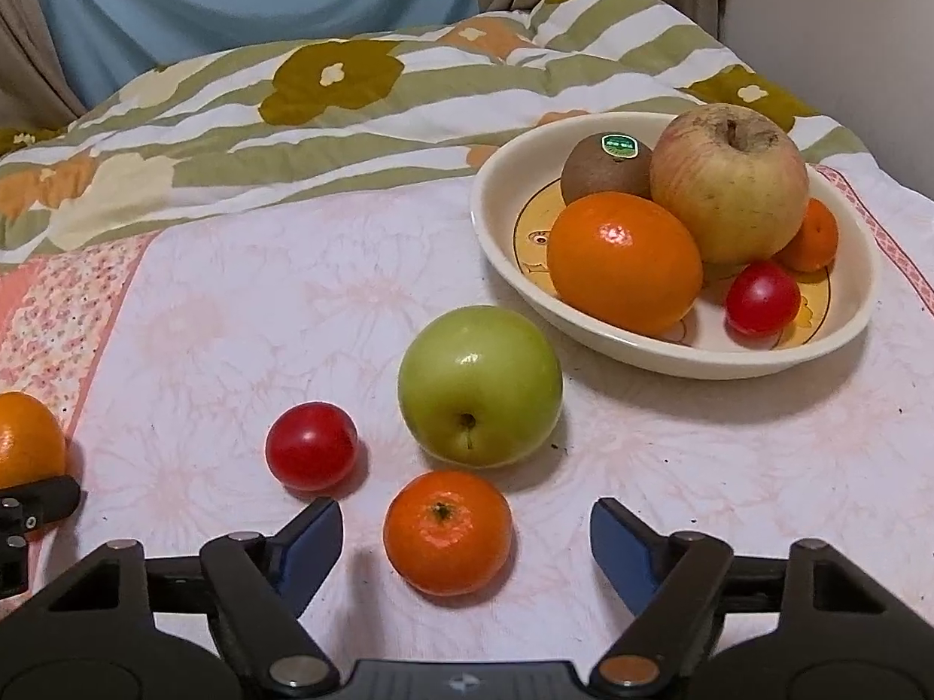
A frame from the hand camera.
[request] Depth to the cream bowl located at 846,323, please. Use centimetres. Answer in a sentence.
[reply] From where the picture was taken, the cream bowl located at 846,323 is about 18.6 centimetres away.
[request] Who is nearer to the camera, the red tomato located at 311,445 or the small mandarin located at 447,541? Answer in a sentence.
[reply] The nearer to the camera, of the red tomato located at 311,445 and the small mandarin located at 447,541, is the small mandarin.
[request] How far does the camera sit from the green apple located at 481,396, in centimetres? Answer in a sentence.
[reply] The green apple located at 481,396 appears at a camera distance of 17.0 centimetres.
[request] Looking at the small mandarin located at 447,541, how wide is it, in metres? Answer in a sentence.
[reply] The width of the small mandarin located at 447,541 is 0.039 metres.
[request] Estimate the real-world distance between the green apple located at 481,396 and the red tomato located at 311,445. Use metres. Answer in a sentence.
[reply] distance from the green apple located at 481,396 to the red tomato located at 311,445 is roughly 0.061 metres
